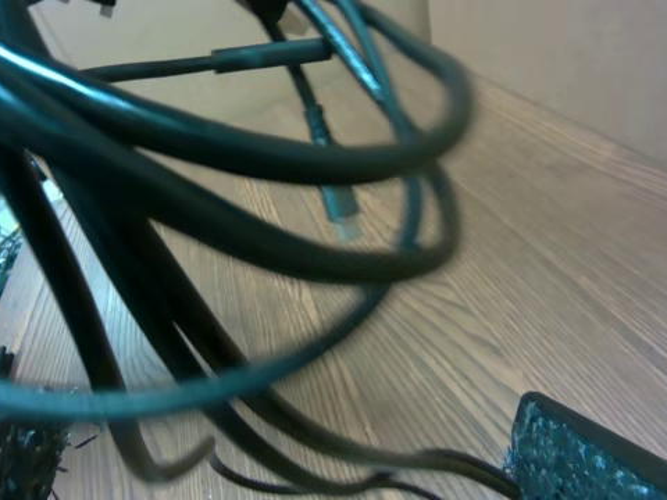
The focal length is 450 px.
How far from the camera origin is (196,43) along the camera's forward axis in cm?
76.4

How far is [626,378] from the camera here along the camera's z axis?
1.103ft

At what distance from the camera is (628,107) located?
1.631ft

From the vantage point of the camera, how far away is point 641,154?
0.505 metres

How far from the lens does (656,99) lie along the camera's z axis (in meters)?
0.464

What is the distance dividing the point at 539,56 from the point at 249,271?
458 millimetres

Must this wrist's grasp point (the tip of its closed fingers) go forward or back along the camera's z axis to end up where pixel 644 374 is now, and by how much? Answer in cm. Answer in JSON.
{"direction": "forward", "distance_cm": 24.1}

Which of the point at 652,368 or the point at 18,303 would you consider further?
the point at 18,303

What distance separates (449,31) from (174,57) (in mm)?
475

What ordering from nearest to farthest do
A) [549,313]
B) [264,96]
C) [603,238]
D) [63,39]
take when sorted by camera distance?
[549,313]
[603,238]
[63,39]
[264,96]

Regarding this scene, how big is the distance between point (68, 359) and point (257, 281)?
234mm

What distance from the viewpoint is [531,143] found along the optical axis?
57.1 centimetres

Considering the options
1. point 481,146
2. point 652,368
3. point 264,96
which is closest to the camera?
point 652,368

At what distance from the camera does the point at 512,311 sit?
1.309 feet

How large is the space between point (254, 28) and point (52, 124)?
822 mm

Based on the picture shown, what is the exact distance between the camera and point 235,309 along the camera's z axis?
483 millimetres

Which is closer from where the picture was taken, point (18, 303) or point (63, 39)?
point (18, 303)

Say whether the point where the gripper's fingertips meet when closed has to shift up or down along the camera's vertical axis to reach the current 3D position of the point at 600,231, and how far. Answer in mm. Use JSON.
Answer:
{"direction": "up", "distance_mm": 52}

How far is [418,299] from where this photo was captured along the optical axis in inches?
17.06

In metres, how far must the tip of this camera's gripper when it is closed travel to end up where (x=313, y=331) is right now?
0.345

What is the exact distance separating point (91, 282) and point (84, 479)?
0.291 metres

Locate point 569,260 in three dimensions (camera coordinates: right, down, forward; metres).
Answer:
(0.212, 0.009, 0.425)

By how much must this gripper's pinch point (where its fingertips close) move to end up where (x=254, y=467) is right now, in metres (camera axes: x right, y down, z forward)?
(-0.054, 0.136, 0.254)

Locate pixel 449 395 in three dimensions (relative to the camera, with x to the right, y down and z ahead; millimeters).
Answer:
(89, 112, 357)

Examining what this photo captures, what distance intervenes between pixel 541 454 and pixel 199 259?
52.3 cm

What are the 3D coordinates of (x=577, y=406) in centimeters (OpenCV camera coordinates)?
(17.0, 11.0, 33.0)
